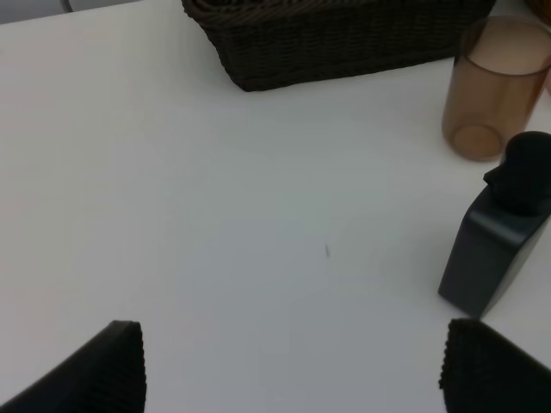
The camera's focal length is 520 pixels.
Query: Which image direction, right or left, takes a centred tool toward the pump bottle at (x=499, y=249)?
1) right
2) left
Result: 1)
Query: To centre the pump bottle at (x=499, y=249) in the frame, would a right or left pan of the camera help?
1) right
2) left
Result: 1)
